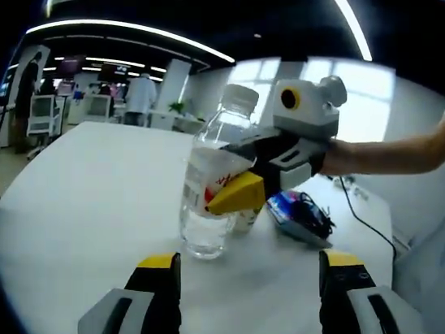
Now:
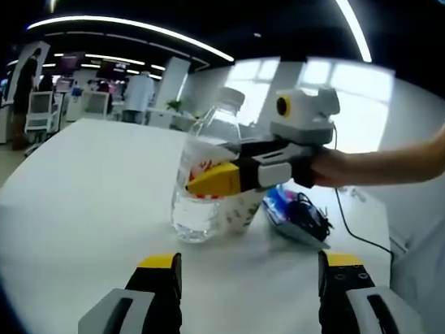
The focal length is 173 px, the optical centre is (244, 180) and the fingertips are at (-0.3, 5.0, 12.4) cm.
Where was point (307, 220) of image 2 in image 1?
[310, 219]
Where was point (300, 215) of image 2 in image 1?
[303, 215]
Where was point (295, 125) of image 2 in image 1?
[304, 119]
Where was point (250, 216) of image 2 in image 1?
[254, 216]
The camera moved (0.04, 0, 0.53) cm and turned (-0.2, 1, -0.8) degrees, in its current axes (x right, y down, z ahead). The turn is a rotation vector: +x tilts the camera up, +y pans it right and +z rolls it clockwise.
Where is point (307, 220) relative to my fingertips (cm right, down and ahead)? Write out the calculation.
In image 1: (310, 219)
Lens distortion: small
Without the rotation = (310, 219) rotated by (0.2, -1, 0.8) degrees = (306, 219)
Shift in x = 306 − 307 = -1 px, too small to triangulate
Depth ≈ 28.1 cm
Right of the camera ≈ 10.9 cm
Down from the camera ≈ 6.9 cm
Offset = (right, down, depth) − fingertips = (10.9, 6.9, 28.1) − (-0.3, 5.0, 12.4) = (11.2, 1.9, 15.7) cm
If I closed now, would that point be between the fingertips? no
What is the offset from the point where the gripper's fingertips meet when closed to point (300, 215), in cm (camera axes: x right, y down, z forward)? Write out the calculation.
In image 1: (303, 215)
Lens distortion: small
Without the rotation = (303, 215) rotated by (0.2, -1, 0.8) degrees = (299, 215)
Shift in x = 299 − 300 = -1 px, too small to triangulate
Depth ≈ 28.8 cm
Right of the camera ≈ 9.9 cm
Down from the camera ≈ 6.2 cm
Offset = (right, down, depth) − fingertips = (9.9, 6.2, 28.8) − (-0.3, 5.0, 12.4) = (10.2, 1.2, 16.4) cm
If I closed now, would that point be between the fingertips? no
